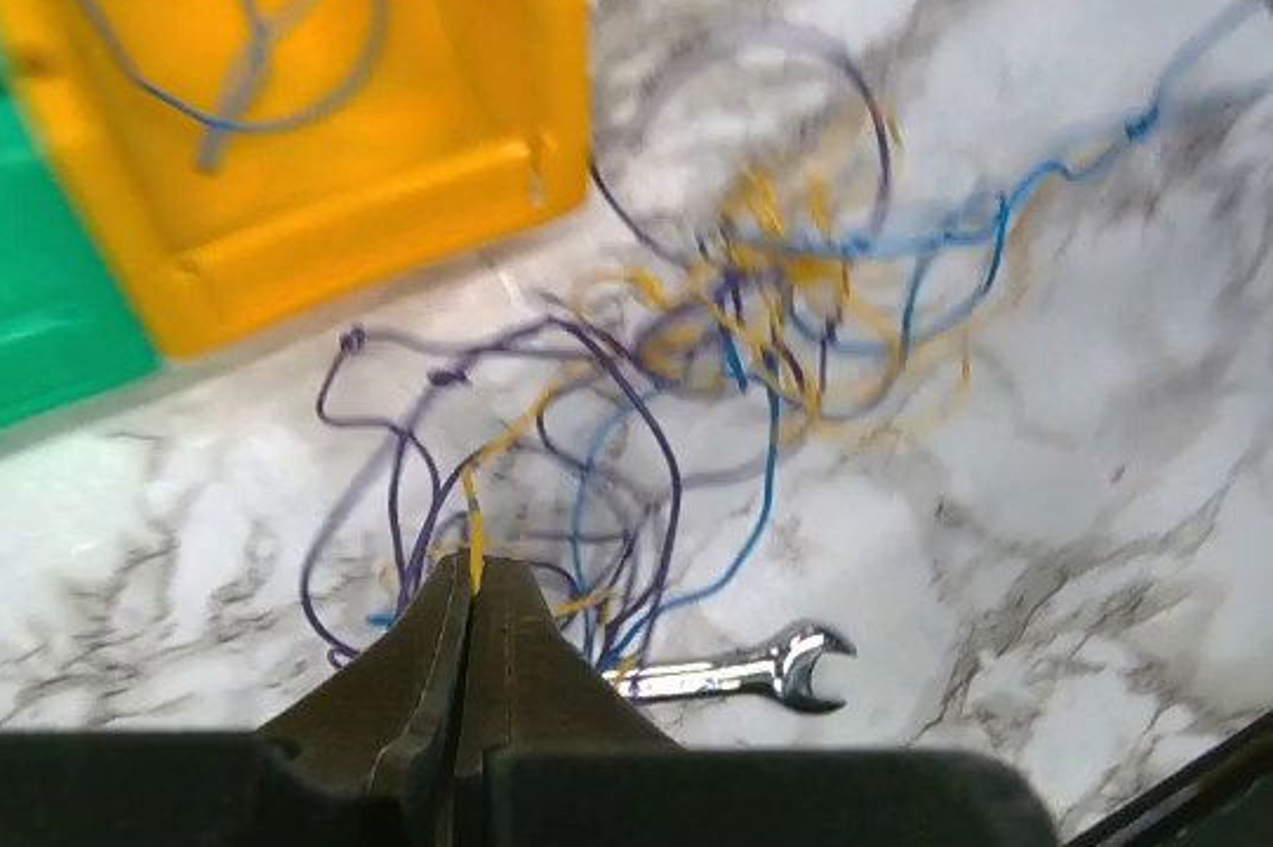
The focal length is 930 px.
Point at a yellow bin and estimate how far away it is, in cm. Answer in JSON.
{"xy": [387, 41], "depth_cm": 27.0}
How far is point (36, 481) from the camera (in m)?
0.251
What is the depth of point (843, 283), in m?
0.302
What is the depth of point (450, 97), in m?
0.273
